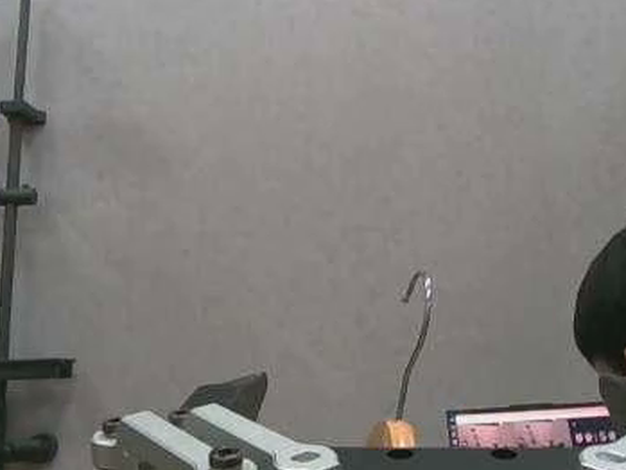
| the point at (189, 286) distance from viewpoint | 1365 mm |
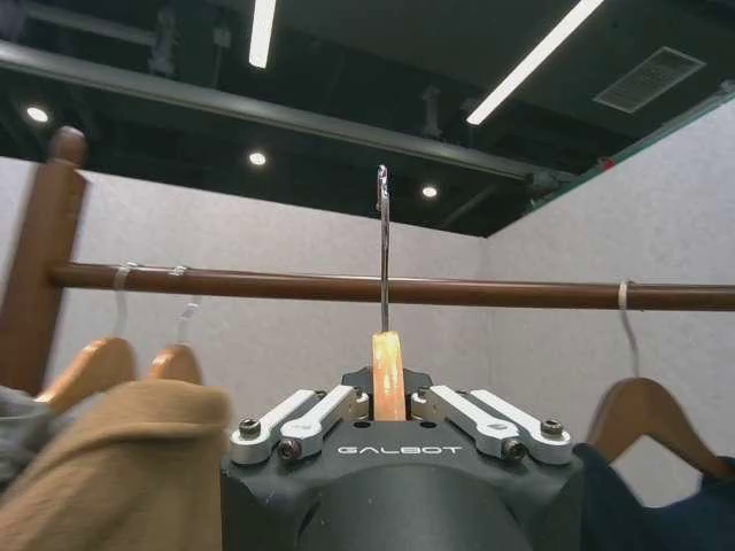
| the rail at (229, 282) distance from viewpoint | 387 mm |
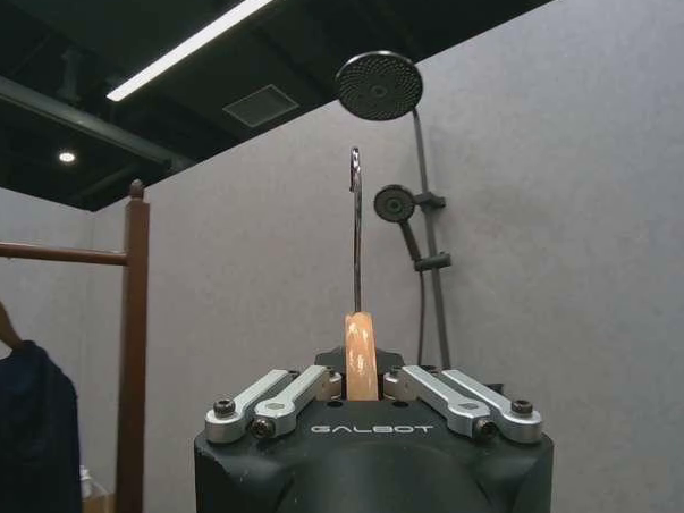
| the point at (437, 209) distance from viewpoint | 1181 mm |
